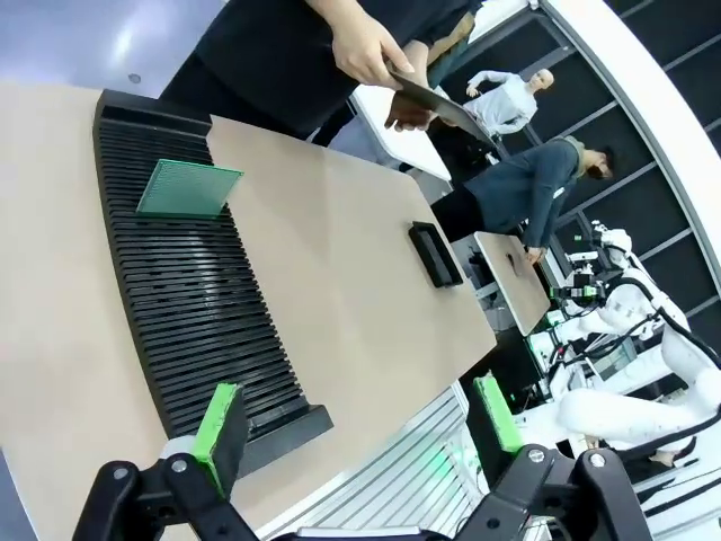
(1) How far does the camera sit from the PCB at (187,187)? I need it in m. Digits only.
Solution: 0.434
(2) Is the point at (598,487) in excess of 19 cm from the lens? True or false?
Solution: false
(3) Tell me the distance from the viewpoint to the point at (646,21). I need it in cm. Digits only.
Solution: 320.7
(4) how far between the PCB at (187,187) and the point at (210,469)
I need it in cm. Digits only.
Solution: 40.4
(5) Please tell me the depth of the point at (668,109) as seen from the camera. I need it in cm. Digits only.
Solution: 328.4
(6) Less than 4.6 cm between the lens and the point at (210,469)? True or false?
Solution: false
